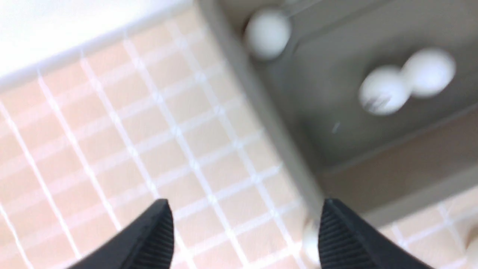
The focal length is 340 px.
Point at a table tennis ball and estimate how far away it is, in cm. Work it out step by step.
Position in the image: (428, 69)
Edges: (420, 50), (439, 92)
Size in pixels = √((439 - 420)² + (92 - 50)²) = 46 px
True size ≈ 4.1 cm
Distance = focal length · true size / size in pixels = 340 · 4.1 / 46 = 30.3 cm
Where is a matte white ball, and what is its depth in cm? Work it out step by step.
Position in the image: (267, 33)
Edges: (247, 23), (287, 43)
Size in pixels = √((287 - 247)² + (43 - 23)²) = 45 px
True size ≈ 4.0 cm
Distance = focal length · true size / size in pixels = 340 · 4.0 / 45 = 30.2 cm
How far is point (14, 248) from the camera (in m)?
0.334
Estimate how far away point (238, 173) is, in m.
0.328
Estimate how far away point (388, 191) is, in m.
0.256
